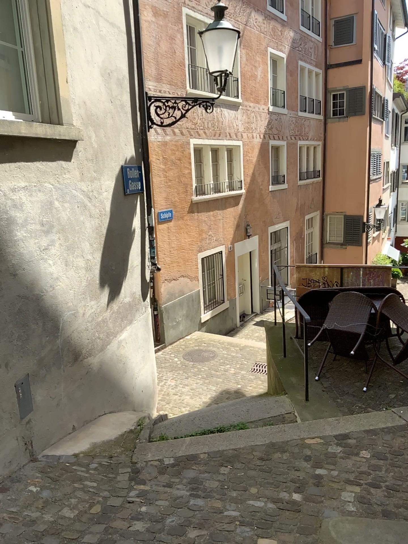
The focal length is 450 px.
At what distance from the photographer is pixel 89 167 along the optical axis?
405 cm

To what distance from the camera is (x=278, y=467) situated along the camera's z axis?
3.23 m

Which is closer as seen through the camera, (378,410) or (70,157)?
(70,157)

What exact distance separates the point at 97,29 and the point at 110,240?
1.96m

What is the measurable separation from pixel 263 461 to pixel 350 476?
617 millimetres

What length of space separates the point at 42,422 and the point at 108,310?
1.36m

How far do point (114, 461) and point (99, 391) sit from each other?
1.12m

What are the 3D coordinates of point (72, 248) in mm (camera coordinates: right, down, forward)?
(-1130, -186, 3850)

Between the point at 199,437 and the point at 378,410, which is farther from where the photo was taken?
the point at 378,410

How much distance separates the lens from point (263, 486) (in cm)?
299

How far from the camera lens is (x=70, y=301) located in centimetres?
385

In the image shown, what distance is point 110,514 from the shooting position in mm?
2711

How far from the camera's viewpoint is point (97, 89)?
13.8 ft

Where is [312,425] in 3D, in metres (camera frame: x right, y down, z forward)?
(0.92, 1.32, 3.87)

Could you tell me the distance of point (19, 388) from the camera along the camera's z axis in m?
3.20

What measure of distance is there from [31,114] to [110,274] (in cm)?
170

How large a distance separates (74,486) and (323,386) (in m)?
2.79

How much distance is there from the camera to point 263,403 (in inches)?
172

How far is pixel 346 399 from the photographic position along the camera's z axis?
173 inches

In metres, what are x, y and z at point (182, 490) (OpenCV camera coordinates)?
(-0.15, 1.45, 2.97)
